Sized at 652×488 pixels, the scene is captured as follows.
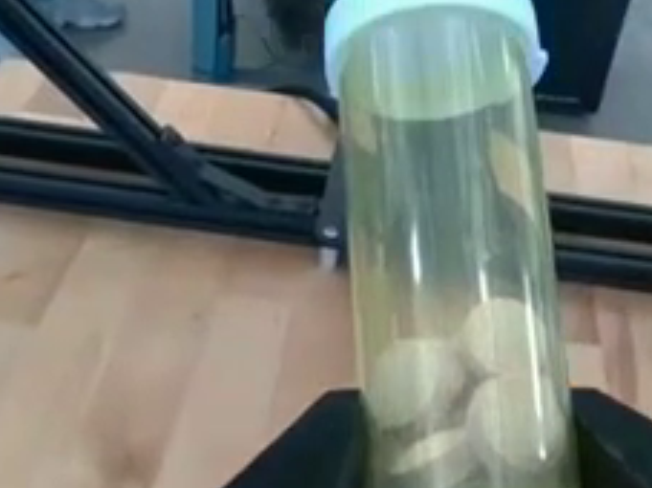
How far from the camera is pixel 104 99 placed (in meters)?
0.570

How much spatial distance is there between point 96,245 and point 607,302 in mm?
331

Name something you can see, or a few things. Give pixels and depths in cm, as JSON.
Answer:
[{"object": "pale green-yellow bottle", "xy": [458, 279], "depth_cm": 9.9}]

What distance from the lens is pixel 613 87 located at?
260.3 cm

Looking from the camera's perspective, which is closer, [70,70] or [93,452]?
[93,452]

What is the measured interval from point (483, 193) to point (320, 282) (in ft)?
1.603

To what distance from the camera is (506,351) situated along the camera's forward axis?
96 millimetres

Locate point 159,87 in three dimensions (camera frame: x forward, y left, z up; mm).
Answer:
(755, 131, 124)

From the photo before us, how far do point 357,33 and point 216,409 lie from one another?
409mm

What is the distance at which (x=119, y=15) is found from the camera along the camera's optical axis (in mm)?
2456

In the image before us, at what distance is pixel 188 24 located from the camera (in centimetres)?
249.2

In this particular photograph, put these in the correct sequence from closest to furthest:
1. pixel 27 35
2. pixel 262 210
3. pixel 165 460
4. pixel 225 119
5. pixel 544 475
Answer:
pixel 544 475 < pixel 165 460 < pixel 27 35 < pixel 262 210 < pixel 225 119

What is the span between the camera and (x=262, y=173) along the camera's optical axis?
64.5 cm

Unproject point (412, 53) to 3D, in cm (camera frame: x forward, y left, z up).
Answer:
(10.8, -1.0, 2.2)

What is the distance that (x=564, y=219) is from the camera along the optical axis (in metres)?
0.633

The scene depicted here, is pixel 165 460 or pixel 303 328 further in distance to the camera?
pixel 303 328

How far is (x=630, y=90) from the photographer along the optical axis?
2600mm

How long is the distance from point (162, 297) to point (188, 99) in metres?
0.231
